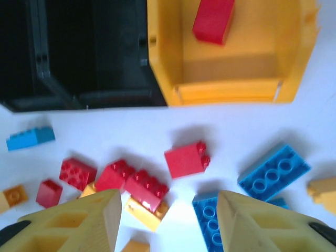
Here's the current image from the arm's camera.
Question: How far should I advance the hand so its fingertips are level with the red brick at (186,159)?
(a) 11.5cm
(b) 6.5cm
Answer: (a) 11.5cm

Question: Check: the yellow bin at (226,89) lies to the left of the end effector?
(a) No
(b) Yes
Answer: (a) No

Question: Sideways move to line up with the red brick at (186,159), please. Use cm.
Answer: 1.9cm right

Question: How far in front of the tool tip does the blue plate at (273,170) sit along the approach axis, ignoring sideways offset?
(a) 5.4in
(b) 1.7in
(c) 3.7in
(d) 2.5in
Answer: (c) 3.7in

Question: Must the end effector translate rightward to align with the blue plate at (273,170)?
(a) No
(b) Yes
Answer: (b) Yes

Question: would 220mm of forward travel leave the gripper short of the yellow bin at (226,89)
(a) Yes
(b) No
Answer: (b) No

